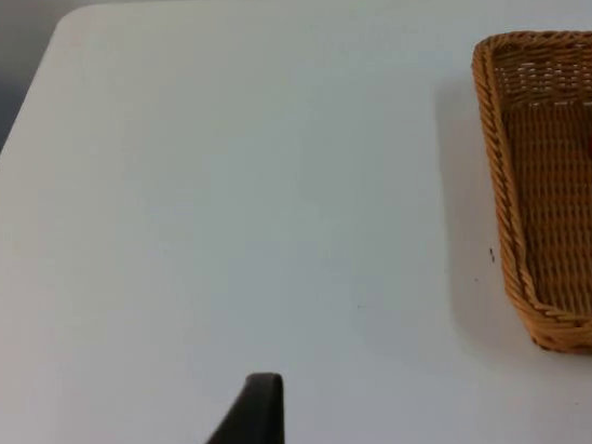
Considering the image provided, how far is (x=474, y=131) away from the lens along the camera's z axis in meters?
0.583

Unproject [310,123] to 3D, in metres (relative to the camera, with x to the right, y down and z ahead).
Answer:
(0.013, -0.089, 0.604)

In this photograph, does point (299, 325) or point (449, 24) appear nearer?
point (299, 325)

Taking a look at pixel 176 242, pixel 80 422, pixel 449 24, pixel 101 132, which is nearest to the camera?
pixel 80 422

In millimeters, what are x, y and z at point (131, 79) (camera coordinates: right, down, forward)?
(-163, -141, 662)

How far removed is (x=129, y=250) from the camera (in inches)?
20.40

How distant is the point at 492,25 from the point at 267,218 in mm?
337

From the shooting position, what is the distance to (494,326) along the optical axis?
45.4 centimetres

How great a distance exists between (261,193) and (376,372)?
185 millimetres

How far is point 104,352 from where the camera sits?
0.459 metres

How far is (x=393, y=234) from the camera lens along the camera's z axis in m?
0.512

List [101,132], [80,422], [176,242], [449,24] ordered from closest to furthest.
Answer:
[80,422], [176,242], [101,132], [449,24]

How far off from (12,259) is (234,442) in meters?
0.451

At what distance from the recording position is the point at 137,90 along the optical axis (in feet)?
2.132

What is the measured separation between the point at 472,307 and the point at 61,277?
305 millimetres

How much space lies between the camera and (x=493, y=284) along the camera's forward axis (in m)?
0.476

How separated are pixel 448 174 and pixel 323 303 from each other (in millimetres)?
164

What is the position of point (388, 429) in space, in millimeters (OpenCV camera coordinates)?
(57, 129, 411)

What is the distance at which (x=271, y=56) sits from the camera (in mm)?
675

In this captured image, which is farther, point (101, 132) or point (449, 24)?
point (449, 24)

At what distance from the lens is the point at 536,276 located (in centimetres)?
46.3

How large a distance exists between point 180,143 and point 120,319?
0.186m

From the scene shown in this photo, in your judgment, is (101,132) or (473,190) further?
(101,132)
